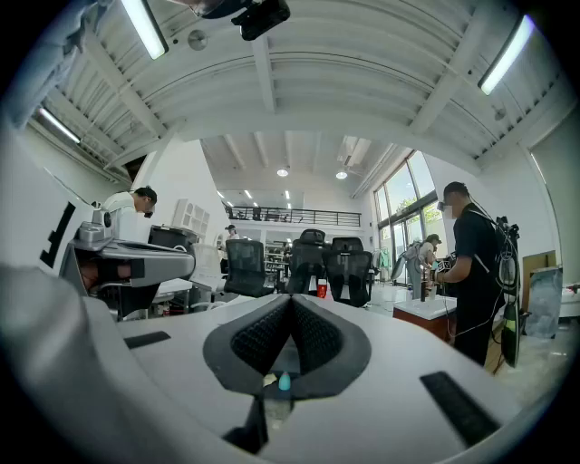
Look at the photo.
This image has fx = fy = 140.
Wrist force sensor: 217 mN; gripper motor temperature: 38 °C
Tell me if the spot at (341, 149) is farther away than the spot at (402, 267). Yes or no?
yes

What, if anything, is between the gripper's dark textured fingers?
A small light-blue object, apparently not gripped.

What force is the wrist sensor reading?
The wrist force sensor reads 217 mN.

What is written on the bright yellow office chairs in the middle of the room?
The office chairs are black, not yellow.

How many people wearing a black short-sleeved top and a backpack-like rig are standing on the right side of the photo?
There is one person like that.

